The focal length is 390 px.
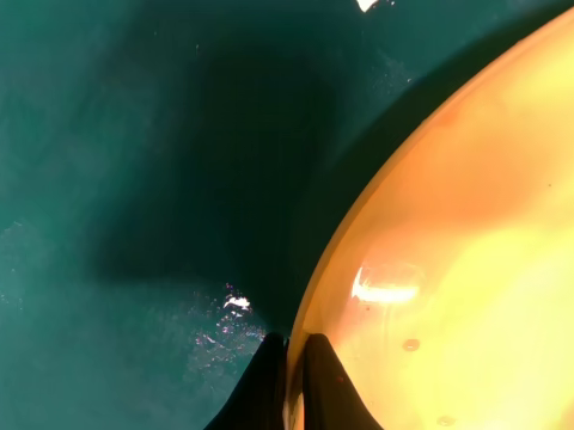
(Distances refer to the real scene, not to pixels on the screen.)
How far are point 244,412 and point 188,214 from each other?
0.154 feet

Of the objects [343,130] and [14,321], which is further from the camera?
[14,321]

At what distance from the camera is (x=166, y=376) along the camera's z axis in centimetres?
10.8

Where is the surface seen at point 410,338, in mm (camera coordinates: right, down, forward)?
(29, 29, 92)

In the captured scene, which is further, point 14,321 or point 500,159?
point 14,321

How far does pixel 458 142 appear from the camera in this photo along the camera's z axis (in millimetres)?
76

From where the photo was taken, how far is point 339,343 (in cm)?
9.2

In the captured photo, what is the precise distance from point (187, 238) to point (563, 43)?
3.37 inches

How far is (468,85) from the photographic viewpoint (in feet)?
0.241

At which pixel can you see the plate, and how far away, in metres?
(508,239), 0.083 metres

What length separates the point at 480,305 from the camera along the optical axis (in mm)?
89

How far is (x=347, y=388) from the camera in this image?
0.067m

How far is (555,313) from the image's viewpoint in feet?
0.298

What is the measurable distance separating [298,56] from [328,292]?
5.1 cm

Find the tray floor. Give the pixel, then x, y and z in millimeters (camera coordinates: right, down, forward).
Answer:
[53,179], at (-53, -8, 88)

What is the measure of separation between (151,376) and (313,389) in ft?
0.200

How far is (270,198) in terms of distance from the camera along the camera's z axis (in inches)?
3.50

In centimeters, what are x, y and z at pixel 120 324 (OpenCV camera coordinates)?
(-4.4, 2.9, 10.2)
